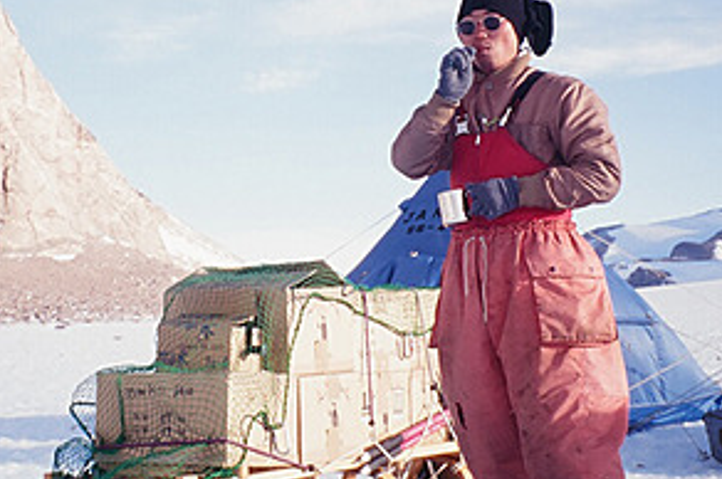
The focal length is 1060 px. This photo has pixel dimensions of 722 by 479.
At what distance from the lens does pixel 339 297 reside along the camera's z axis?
5443 millimetres

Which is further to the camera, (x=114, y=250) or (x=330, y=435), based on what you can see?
(x=114, y=250)

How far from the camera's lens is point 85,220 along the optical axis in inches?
1700

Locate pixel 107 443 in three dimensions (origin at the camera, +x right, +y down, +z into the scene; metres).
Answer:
(-1.17, 0.95, 4.87)

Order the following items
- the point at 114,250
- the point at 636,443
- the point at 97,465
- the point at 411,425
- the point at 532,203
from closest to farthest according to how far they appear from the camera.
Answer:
1. the point at 532,203
2. the point at 97,465
3. the point at 411,425
4. the point at 636,443
5. the point at 114,250

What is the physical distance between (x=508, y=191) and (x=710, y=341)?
14721 mm

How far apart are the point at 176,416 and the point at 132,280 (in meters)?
33.7

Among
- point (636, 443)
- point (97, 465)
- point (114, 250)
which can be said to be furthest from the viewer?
point (114, 250)

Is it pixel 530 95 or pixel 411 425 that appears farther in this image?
pixel 411 425

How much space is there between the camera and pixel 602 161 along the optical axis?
398 centimetres

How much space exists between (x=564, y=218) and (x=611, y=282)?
18.2ft

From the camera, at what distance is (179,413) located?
474 centimetres

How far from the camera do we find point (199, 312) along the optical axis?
17.6 ft

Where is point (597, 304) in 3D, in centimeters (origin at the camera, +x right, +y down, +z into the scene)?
(85, 23, 403)

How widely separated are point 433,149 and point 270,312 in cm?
135

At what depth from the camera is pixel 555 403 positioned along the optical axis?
3.97m

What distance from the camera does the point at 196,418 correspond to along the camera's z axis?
15.4 ft

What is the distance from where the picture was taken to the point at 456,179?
173 inches

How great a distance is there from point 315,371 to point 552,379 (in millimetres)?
1566

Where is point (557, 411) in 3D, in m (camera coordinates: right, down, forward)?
(0.69, 0.61, 3.96)

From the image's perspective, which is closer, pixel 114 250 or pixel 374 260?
pixel 374 260

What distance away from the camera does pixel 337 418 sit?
17.7 ft

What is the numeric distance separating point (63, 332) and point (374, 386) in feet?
62.3
